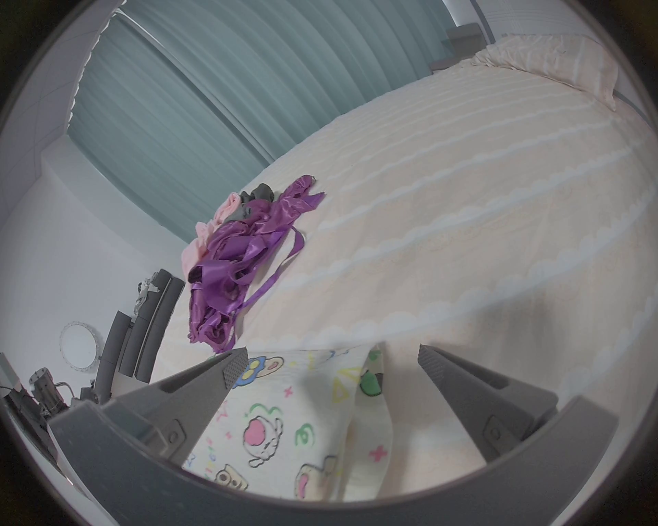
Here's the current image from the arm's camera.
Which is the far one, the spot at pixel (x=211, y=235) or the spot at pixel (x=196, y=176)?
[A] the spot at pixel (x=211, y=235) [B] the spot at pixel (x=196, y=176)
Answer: B
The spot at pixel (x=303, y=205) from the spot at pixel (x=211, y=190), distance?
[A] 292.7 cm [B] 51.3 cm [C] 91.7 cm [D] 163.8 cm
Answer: D
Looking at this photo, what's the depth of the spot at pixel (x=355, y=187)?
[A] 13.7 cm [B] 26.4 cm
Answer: B
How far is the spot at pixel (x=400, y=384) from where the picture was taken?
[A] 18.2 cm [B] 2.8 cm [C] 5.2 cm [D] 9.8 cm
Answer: D
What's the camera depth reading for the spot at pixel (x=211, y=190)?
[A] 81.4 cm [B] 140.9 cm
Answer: B
